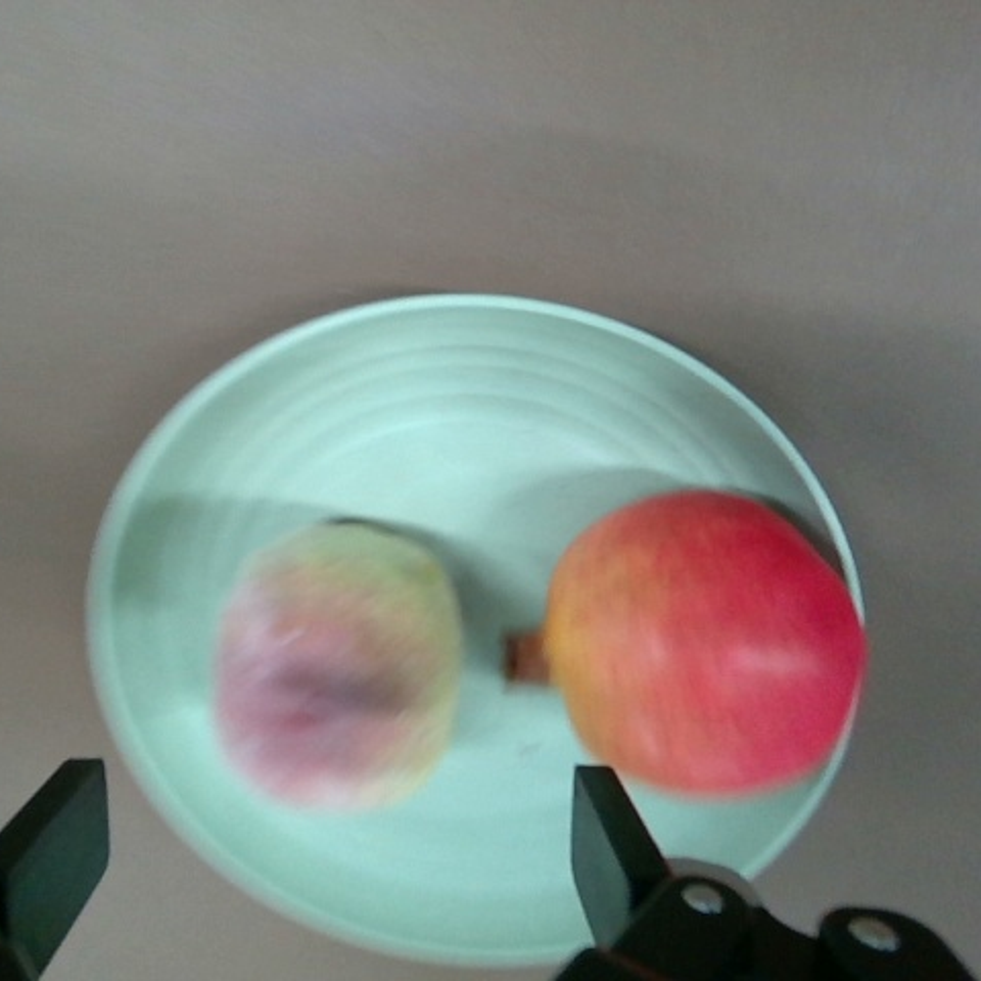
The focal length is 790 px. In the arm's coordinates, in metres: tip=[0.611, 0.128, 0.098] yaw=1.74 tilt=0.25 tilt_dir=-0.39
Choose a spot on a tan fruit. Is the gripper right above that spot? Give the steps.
Tan fruit: pixel (340, 667)
Where the gripper would land: (378, 670)
Offset right in the image: about -0.010 m
Offset up in the image: about 0.002 m
Image right, in the arm's axes = (cos(yaw), sin(yaw)) = (cos(1.74), sin(1.74)) = (-0.168, 0.986)
Image up, in the arm's axes = (-sin(yaw), cos(yaw)) = (-0.986, -0.168)
Move = offset right * image right + offset up * image up = -0.010 * (-0.168, 0.986) + 0.002 * (-0.986, -0.168) = (0.000, -0.010) m
New position = tip + move = (0.611, 0.128) + (0.000, -0.010) = (0.611, 0.118) m
Length of the move = sqrt(0.000^2 + (-0.010)^2) = 0.010 m
Lined up (within 0.02 m)? 0.010 < 0.02, so yes
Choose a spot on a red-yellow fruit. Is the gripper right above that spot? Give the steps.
Red-yellow fruit: pixel (699, 644)
Where the gripper would land: (378, 670)
Offset right in the image: about 0.078 m
Offset up in the image: about 0.015 m
Image right, in the arm's axes = (cos(yaw), sin(yaw)) = (cos(1.74), sin(1.74)) = (-0.168, 0.986)
Image up, in the arm's axes = (-sin(yaw), cos(yaw)) = (-0.986, -0.168)
Move = offset right * image right + offset up * image up = 0.078 * (-0.168, 0.986) + 0.015 * (-0.986, -0.168) = (-0.028, 0.074) m
New position = tip + move = (0.611, 0.128) + (-0.028, 0.074) = (0.583, 0.202) m
Length of the move = sqrt((-0.028)^2 + 0.074^2) = 0.079 m
Lined up (within 0.02 m)? 0.079 >= 0.02, so no
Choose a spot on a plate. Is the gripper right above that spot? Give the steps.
Plate: pixel (454, 452)
Where the gripper would land: (378, 670)
Offset right in the image: about 0.016 m
Offset up in the image: about 0.045 m
Image right, in the arm's axes = (cos(yaw), sin(yaw)) = (cos(1.74), sin(1.74)) = (-0.168, 0.986)
Image up, in the arm's axes = (-sin(yaw), cos(yaw)) = (-0.986, -0.168)
Move = offset right * image right + offset up * image up = 0.016 * (-0.168, 0.986) + 0.045 * (-0.986, -0.168) = (-0.047, 0.008) m
New position = tip + move = (0.611, 0.128) + (-0.047, 0.008) = (0.564, 0.136) m
Length of the move = sqrt((-0.047)^2 + 0.008^2) = 0.048 m
Lined up (within 0.02 m)? 0.048 >= 0.02, so no
